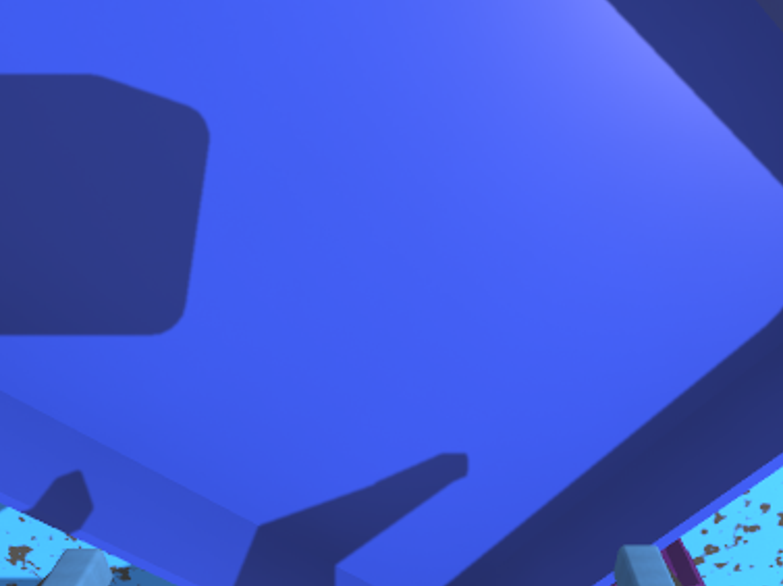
Forward distance along the approach axis, fingertips to pixel (391, 345)? It's 1.6 in.
does the gripper need to shift left to line up with pixel (121, 356) yes
How far off are the gripper fingertips from the tray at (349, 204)? About 2.4 in straight-line.
What is the distance between the camera and pixel (121, 356)? About 4.7 in.
Estimate the vertical offset, in the gripper's frame, from the end-effector axis to pixel (391, 345). Move 0.7 in up.
